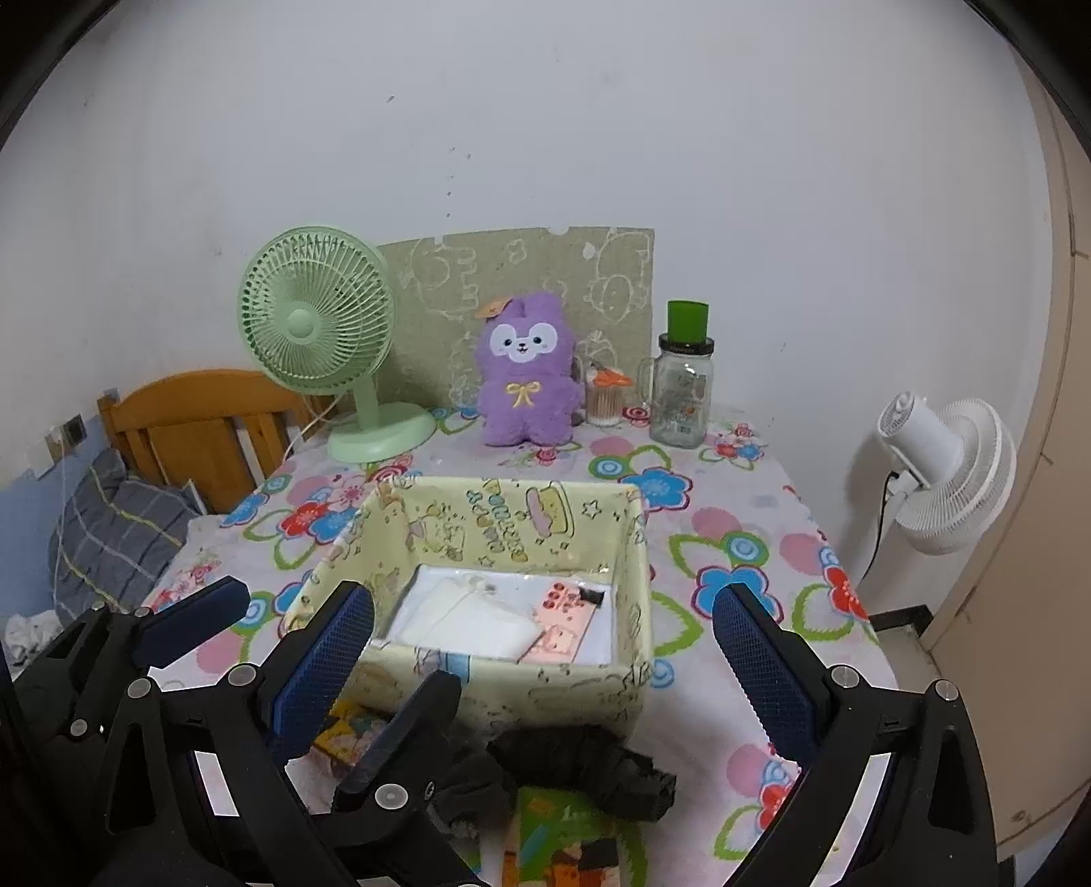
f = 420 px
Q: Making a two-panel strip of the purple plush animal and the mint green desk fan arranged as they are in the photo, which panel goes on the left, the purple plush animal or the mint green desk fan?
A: The mint green desk fan.
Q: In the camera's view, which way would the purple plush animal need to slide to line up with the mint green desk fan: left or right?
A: Left.
